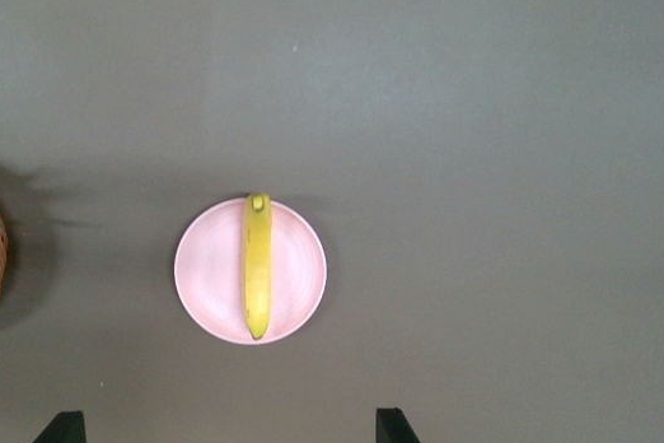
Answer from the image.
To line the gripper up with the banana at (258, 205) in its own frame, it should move 9 mm to the right and 50 mm up.
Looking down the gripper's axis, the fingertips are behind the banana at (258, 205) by 426 mm.
